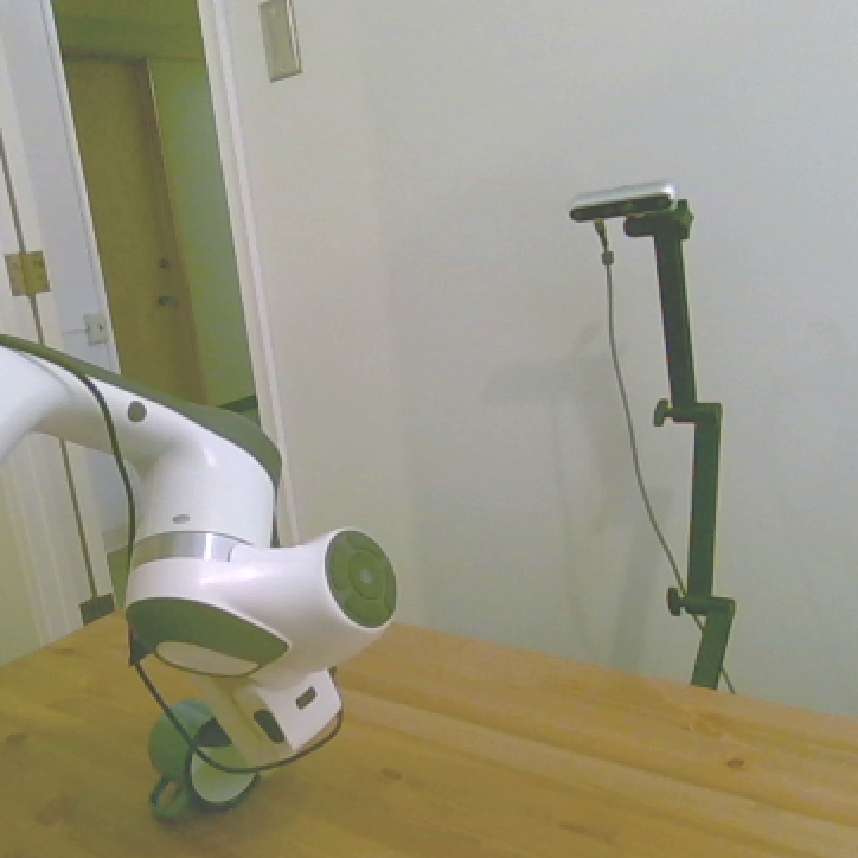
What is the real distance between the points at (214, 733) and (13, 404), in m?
0.414
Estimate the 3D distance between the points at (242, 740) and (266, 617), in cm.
22.0
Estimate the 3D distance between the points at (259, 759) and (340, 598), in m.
0.242
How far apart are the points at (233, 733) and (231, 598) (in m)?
0.236
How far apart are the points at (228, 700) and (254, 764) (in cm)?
6.2
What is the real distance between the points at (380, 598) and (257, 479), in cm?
11.8
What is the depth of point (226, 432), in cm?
64.8
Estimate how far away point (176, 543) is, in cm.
60.4
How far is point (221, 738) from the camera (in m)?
0.816
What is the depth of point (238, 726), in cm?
77.5
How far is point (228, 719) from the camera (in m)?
0.780
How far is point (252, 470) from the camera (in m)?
0.648
